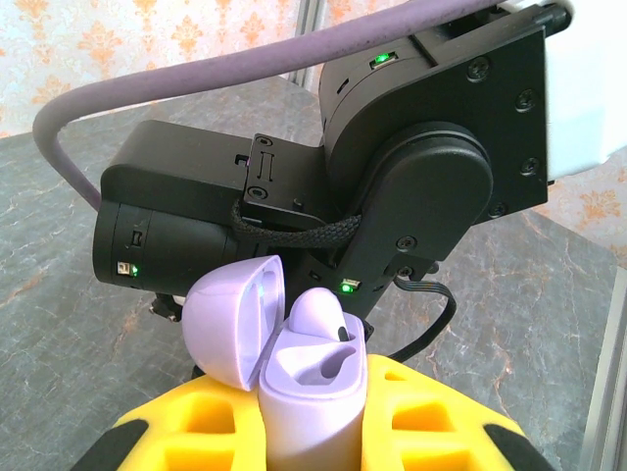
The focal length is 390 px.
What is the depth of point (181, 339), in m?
0.33
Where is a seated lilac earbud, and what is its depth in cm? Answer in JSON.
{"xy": [316, 314], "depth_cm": 8.6}
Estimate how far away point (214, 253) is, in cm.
14.8
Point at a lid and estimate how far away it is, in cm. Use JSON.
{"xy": [233, 308], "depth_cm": 6.6}
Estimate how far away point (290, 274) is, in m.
0.16
